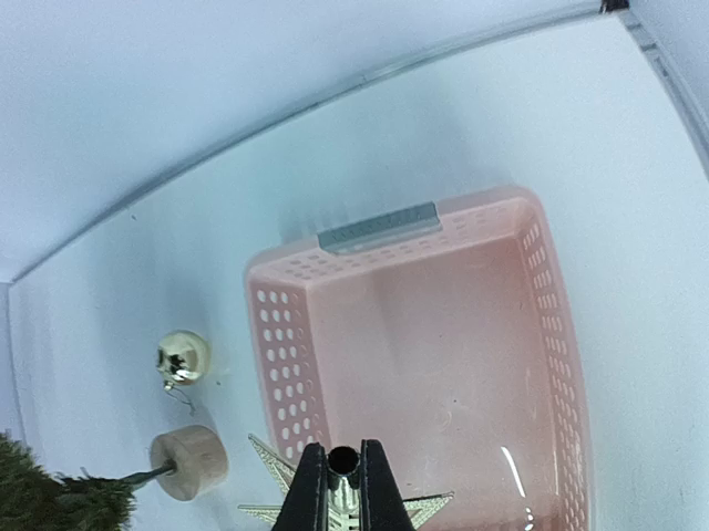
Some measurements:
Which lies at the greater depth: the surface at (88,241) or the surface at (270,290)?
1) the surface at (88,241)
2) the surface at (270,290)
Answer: 1
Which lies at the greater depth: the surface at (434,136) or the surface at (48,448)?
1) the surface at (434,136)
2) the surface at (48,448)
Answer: 2
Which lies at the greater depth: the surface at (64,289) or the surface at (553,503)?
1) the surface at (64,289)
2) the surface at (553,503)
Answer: 1
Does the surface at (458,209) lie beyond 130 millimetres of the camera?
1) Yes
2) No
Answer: 1
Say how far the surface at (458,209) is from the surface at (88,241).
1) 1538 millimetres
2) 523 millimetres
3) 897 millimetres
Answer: 2
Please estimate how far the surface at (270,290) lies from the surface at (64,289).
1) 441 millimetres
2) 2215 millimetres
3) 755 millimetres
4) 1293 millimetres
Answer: 1
